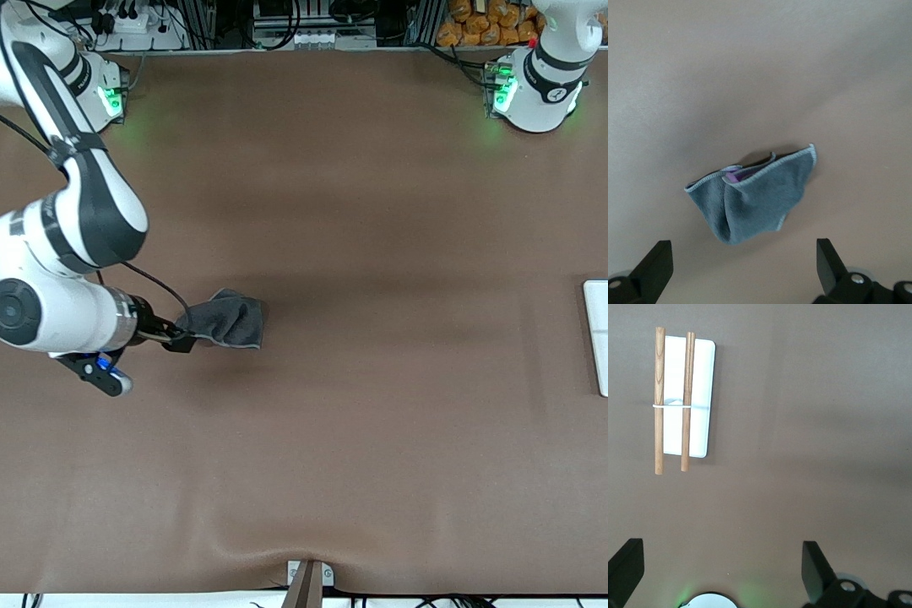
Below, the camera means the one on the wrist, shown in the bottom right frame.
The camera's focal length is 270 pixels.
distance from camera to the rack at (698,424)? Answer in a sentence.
I'd estimate 56.7 centimetres.
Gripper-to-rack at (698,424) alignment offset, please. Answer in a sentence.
Move 7.7 centimetres left and 9.0 centimetres up.
